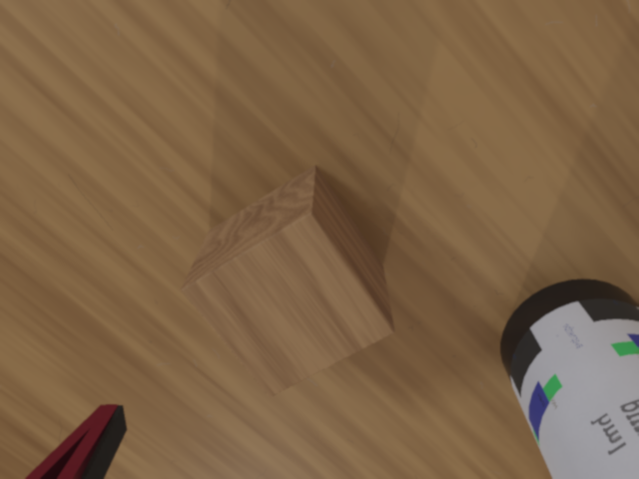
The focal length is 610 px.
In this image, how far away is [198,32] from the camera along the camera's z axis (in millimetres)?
189

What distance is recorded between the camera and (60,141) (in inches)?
8.01

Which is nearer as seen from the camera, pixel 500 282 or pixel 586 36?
pixel 586 36

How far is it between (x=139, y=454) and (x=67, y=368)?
4.9 cm

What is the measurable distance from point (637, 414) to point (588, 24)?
11.5 cm

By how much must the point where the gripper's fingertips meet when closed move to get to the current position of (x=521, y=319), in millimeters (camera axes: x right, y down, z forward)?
(59, -7, 97)

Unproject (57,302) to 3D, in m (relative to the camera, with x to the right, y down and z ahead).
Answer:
(-0.098, 0.024, 0.228)

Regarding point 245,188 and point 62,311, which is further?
point 62,311

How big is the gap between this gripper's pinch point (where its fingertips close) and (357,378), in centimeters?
11.9

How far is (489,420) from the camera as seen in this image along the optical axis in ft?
0.810

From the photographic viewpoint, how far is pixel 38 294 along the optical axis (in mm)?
227

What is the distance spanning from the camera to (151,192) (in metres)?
0.210

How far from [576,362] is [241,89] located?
0.134 m

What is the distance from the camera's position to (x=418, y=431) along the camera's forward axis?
9.83 inches

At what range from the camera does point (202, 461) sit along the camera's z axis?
10.17 inches

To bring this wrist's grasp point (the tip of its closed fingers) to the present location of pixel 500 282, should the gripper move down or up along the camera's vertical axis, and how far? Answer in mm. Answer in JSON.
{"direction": "up", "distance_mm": 20}

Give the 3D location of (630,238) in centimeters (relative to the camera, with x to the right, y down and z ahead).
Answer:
(10.9, -0.1, 21.4)

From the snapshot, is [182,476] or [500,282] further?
[182,476]

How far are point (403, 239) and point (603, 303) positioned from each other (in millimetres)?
70

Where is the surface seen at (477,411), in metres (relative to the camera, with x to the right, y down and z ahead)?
(0.064, 0.069, 0.245)

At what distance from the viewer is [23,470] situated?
262 millimetres

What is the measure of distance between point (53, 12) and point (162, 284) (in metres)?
0.097

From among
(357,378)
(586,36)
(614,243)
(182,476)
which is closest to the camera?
(586,36)

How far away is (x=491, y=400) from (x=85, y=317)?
16.2 centimetres

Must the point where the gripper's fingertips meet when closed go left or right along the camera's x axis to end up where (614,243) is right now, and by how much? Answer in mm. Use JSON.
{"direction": "right", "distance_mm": 90}

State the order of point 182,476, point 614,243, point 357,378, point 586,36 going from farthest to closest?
point 182,476, point 357,378, point 614,243, point 586,36

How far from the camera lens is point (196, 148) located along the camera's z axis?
0.203 meters
